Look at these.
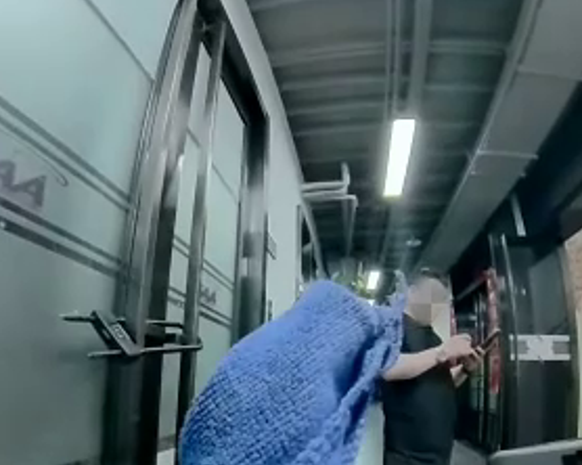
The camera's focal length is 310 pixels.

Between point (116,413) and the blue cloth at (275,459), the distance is 62.5 cm.
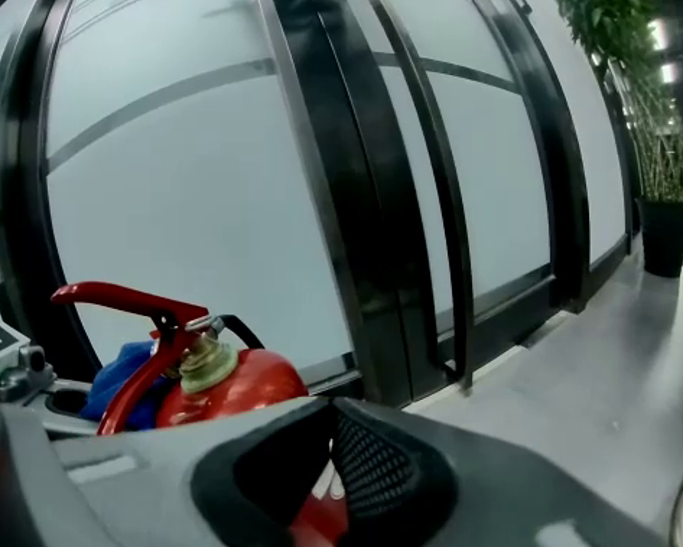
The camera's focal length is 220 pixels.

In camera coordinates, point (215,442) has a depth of 5.0 cm.
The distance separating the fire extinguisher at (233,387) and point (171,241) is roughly 35.4 cm.
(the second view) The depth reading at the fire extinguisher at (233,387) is 12.9 cm.
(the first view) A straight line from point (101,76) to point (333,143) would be 305.6 cm long.
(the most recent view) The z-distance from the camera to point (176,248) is 34.8 cm.
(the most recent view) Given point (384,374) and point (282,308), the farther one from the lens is point (384,374).
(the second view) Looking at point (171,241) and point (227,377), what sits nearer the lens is point (227,377).
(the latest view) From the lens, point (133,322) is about 33.6 cm away.
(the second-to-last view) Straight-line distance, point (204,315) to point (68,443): 69.2 cm.
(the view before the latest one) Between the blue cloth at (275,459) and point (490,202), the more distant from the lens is point (490,202).
